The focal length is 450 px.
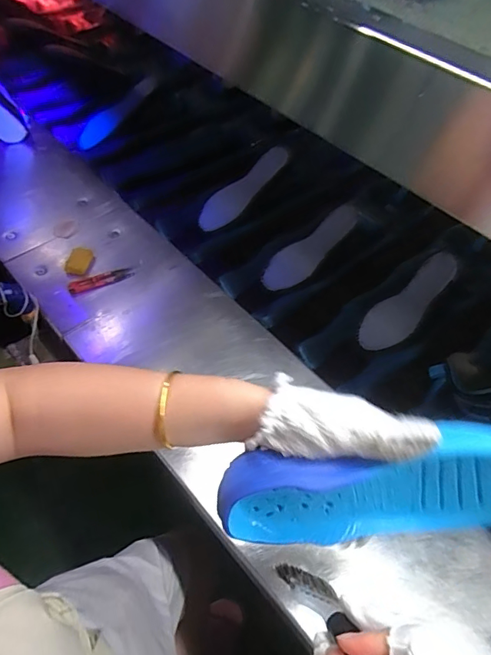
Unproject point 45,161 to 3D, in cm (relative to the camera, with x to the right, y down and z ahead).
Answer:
(-41.5, -34.5, 94.3)

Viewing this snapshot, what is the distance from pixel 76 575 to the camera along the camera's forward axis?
588mm

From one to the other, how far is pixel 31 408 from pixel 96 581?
346 millimetres

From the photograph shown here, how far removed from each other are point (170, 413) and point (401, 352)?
0.494m

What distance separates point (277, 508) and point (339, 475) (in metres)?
0.070

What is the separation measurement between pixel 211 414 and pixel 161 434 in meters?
0.045

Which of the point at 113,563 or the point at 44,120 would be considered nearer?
the point at 113,563

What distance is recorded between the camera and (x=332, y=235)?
827 millimetres

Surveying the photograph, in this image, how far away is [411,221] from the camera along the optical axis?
968 millimetres

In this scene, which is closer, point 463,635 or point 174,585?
point 463,635

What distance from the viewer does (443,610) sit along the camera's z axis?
48.1 cm

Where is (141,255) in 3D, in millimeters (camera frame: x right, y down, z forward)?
(-178, -123, 772)

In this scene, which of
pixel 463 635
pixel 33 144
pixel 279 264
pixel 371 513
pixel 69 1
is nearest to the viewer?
pixel 371 513

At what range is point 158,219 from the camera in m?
0.899

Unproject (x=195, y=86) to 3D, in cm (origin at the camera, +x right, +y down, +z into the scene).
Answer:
(-12.7, -61.3, 115.9)

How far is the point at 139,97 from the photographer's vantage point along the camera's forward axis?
42.31 inches

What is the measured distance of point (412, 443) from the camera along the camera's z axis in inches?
11.15

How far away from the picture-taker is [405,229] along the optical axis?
97.5 centimetres

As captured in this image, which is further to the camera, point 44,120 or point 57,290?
point 44,120

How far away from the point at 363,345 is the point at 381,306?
0.073 m

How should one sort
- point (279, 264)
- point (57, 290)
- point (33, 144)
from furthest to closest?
point (33, 144), point (279, 264), point (57, 290)

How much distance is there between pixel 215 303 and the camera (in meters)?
0.724

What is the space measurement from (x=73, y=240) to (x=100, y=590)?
0.547 m
